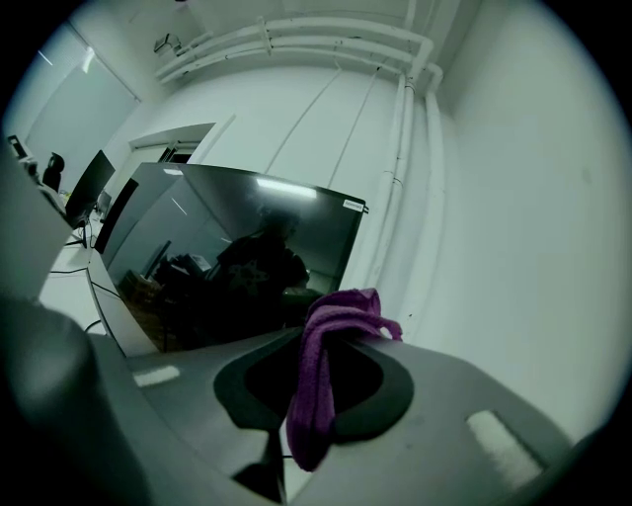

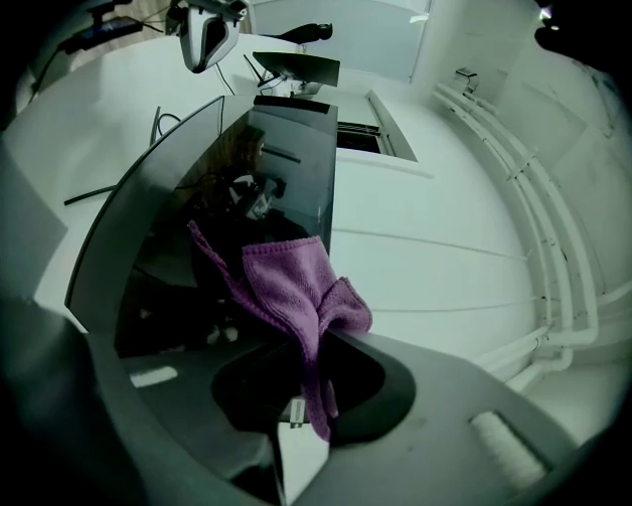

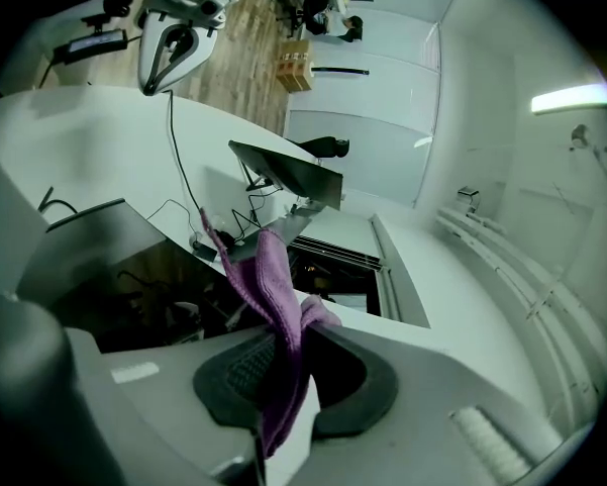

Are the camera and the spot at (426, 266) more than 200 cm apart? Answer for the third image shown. no
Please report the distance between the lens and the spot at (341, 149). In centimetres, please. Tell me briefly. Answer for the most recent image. The camera depth at the spot at (341, 149) is 166.3 cm.
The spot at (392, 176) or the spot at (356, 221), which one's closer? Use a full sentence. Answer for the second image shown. Between the spot at (392, 176) and the spot at (356, 221), the nearer to the camera turns out to be the spot at (356, 221).
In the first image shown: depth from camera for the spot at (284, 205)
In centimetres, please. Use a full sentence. The camera sees the spot at (284, 205) at a depth of 16.8 cm.
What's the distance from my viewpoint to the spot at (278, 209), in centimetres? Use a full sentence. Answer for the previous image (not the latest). The spot at (278, 209) appears at a camera distance of 16.3 cm.
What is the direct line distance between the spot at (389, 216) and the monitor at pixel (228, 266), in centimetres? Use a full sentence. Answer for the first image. The real-world distance between the spot at (389, 216) and the monitor at pixel (228, 266) is approximately 52.2 cm.
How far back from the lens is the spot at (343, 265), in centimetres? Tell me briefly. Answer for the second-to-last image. The depth of the spot at (343, 265) is 56.5 cm.
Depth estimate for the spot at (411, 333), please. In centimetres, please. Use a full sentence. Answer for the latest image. The spot at (411, 333) lies at roughly 50.4 cm from the camera.
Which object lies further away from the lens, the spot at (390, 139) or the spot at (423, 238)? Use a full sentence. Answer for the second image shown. For the spot at (390, 139) versus the spot at (423, 238), the deeper object is the spot at (390, 139).
